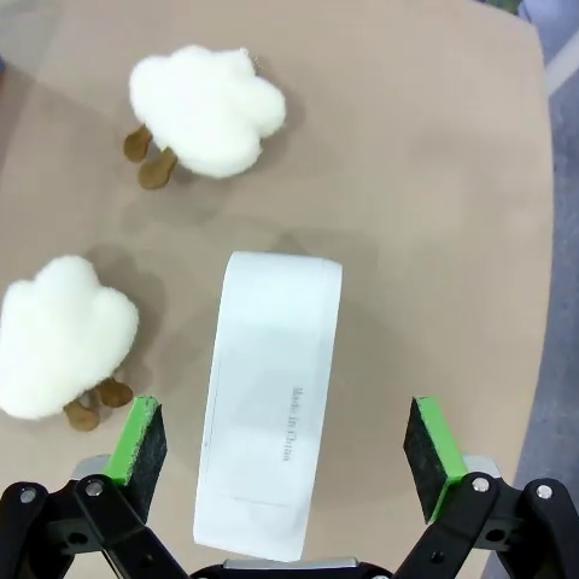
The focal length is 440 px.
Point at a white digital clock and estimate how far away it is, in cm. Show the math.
Pixel: (270, 362)
Edge pixels: (208, 397), (324, 412)
Span in the image = sqrt((324 - 208)^2 + (412 - 397)^2) = 117 px
Actual span ≈ 4.6 cm
Depth = focal length * actual span / span in the image = 440 * 4.6 / 117 = 17.3 cm
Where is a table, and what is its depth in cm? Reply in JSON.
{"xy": [426, 181], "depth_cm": 24.1}
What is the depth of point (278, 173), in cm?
24.7
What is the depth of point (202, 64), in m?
0.217
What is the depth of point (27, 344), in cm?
20.6
